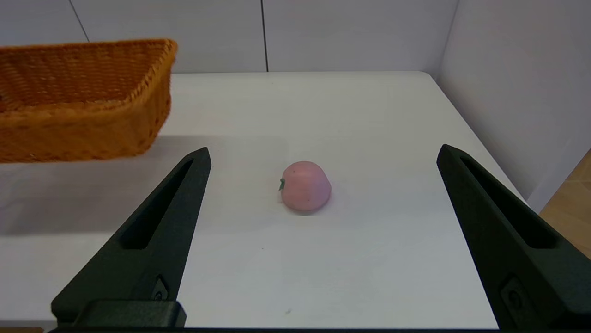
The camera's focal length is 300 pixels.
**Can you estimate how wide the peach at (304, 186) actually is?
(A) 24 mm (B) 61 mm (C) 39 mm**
(B)

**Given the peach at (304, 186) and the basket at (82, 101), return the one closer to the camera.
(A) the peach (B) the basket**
(A)

